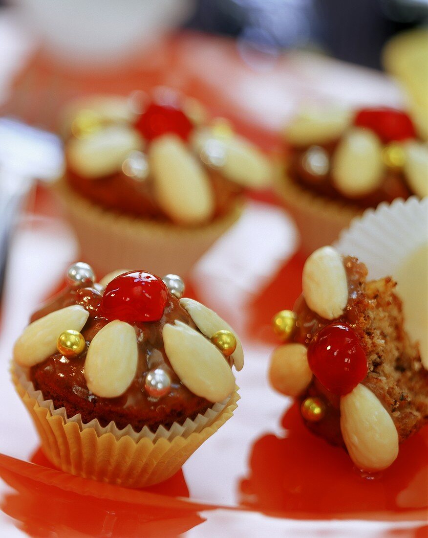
In this picture, how far from the camera is the gingerbread muffin at (125, 375)?
A. 108 mm
B. 312 mm
C. 184 mm
Answer:
B.
distance from camera to the yellow paper cupcake liner at (114, 447)?
A. 158 mm
B. 320 mm
C. 225 mm
Answer:
B.
How distant is the yellow paper cupcake liner at (114, 447) from the red candied cherry at (337, 358)?
A. 15 mm
B. 144 mm
C. 67 mm
D. 31 mm
Answer:
C.
What's the camera's distance to pixel (5, 242)?
A. 100 mm
B. 49 mm
C. 418 mm
D. 204 mm
Answer:
C.
I'd like the distance from the camera to the glacé cherry at (134, 297).
A. 316 mm
B. 660 mm
C. 457 mm
D. 219 mm
Answer:
A.
